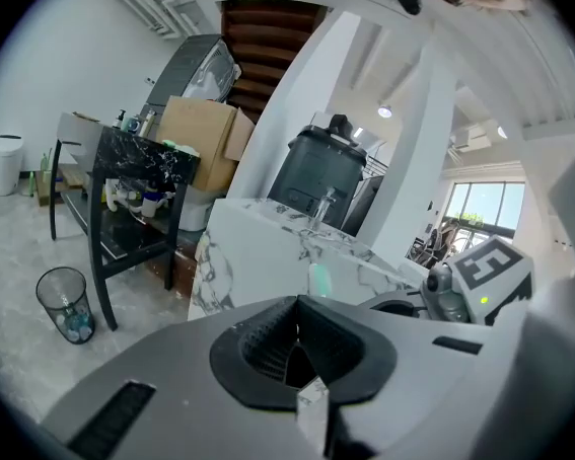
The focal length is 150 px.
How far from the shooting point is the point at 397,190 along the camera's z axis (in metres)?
0.629

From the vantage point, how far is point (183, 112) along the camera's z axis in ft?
2.057

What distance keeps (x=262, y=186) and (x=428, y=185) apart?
1.131m

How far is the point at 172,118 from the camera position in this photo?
637 mm

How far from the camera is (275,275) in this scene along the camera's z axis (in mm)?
257

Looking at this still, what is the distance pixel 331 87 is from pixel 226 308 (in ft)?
11.097

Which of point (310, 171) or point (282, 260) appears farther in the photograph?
point (310, 171)

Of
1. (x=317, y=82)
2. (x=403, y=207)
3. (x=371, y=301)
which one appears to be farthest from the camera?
(x=317, y=82)

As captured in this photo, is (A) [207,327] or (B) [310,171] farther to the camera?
(B) [310,171]

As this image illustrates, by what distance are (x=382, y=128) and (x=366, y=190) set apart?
5271mm

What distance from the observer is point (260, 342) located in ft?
0.228

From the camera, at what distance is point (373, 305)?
0.493 ft

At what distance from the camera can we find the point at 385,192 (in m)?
0.735

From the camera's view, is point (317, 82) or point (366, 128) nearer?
point (317, 82)

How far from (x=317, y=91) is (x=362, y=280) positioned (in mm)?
2047

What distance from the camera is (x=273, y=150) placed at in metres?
1.050

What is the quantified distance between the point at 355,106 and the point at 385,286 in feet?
20.427

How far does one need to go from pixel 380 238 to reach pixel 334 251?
56.7cm

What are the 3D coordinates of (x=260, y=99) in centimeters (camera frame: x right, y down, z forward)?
(-44.6, -201.5, 190.9)

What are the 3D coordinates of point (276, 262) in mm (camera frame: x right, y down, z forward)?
(-19, 55, 252)

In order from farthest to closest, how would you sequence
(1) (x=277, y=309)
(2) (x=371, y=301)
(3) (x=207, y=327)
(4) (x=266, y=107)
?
(4) (x=266, y=107) → (2) (x=371, y=301) → (1) (x=277, y=309) → (3) (x=207, y=327)

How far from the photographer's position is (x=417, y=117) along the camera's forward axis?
57.1cm

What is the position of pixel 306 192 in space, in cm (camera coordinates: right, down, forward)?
(12.1, -24.2, 94.6)
